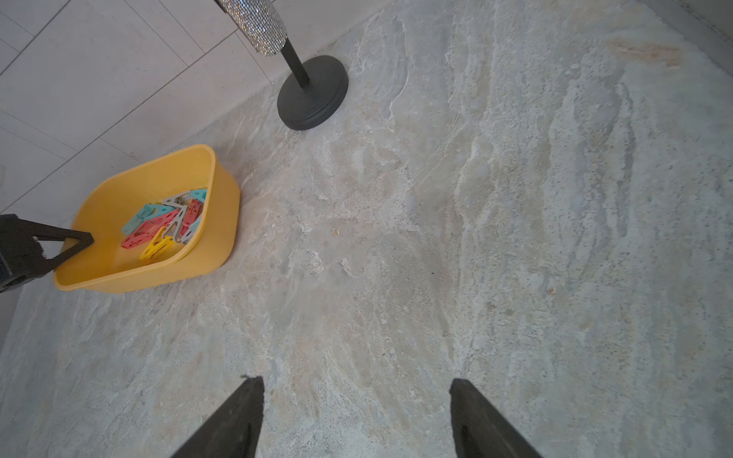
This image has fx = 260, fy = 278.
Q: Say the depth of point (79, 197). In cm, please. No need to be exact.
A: 61 cm
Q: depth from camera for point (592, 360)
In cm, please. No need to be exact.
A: 17 cm
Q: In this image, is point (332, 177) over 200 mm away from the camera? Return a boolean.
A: true
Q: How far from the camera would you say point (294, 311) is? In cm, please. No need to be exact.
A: 28 cm
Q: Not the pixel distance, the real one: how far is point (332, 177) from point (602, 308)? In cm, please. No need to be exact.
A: 27 cm
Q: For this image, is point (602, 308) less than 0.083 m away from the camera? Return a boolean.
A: false
